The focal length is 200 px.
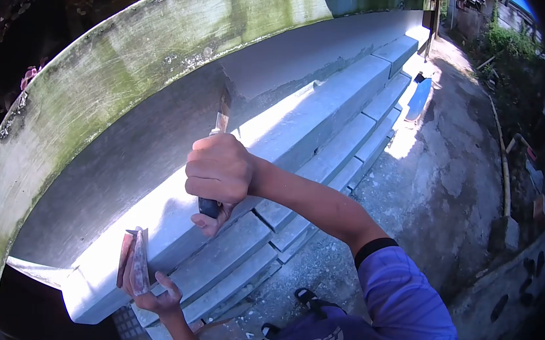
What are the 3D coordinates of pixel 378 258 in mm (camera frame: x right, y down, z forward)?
(153, 127, 242)

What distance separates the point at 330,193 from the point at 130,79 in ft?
0.956

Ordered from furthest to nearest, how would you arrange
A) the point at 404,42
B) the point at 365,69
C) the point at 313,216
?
the point at 404,42 → the point at 365,69 → the point at 313,216

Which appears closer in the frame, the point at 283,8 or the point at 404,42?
the point at 283,8

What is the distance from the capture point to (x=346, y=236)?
308 millimetres

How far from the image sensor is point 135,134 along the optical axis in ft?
0.730

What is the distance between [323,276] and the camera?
132.5 cm

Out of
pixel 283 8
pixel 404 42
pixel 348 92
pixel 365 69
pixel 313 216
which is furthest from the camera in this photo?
pixel 404 42

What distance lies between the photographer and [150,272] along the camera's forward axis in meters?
0.241

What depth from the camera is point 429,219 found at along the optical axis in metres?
1.378

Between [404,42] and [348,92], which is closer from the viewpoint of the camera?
[348,92]

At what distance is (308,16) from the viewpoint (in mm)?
188

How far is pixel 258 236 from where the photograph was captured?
53.7 cm

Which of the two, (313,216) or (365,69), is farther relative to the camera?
(365,69)

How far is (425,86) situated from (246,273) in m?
2.372

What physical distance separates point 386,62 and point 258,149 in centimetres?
54.7

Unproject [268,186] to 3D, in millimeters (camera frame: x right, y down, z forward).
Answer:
(-5, 23, 272)

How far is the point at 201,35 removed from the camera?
0.428 feet

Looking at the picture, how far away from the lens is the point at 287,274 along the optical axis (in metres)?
1.345

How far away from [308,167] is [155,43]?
591 mm

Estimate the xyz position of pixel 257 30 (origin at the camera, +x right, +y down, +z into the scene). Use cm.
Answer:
(-1.3, -13.7, 16.2)

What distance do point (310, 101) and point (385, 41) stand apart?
23.62 inches

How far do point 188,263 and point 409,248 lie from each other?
1.693 meters
